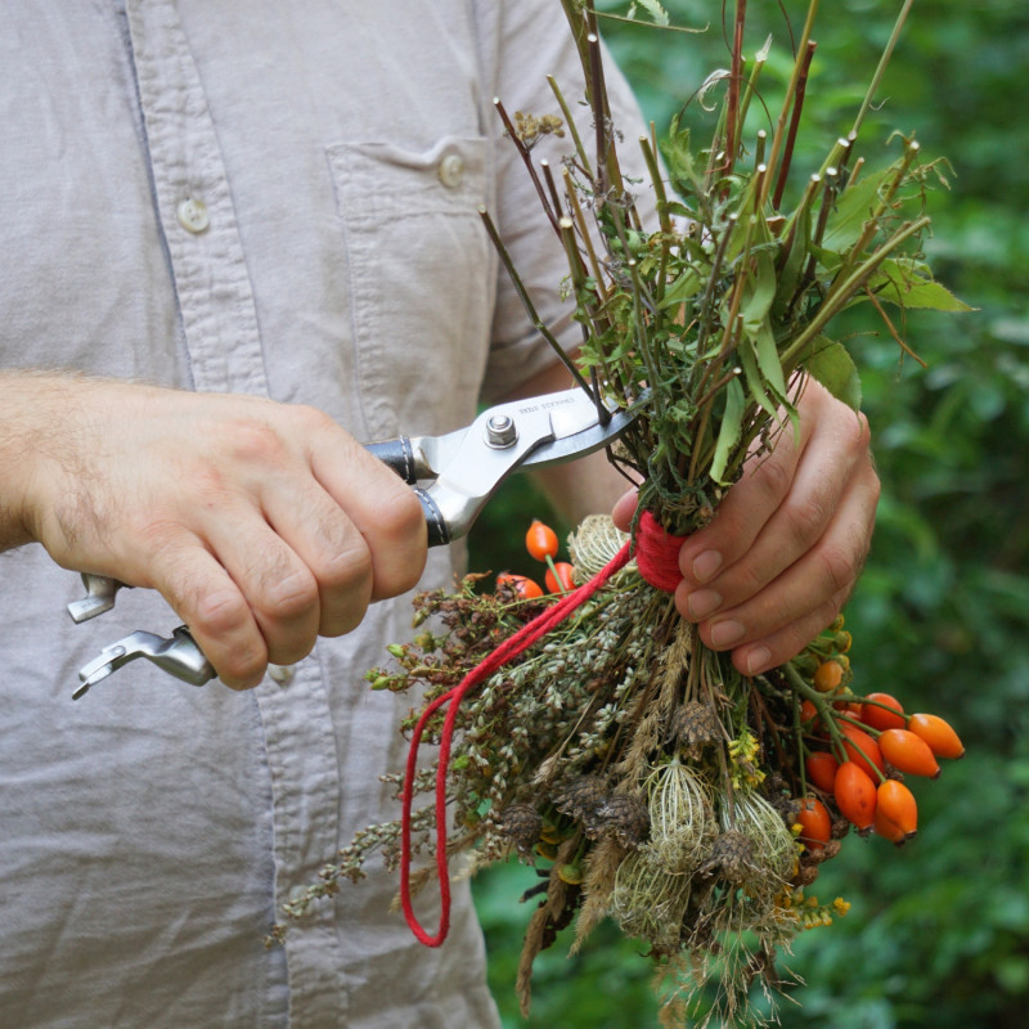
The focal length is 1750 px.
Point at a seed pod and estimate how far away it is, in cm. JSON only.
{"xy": [855, 795], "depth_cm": 58.9}
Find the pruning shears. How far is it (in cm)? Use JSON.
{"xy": [435, 485], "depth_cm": 58.3}
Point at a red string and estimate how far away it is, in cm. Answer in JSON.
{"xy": [508, 650], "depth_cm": 59.1}
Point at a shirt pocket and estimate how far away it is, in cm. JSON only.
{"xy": [416, 278], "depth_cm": 70.8}
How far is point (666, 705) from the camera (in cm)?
58.5
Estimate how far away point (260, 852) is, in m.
0.662
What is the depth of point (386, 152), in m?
0.711
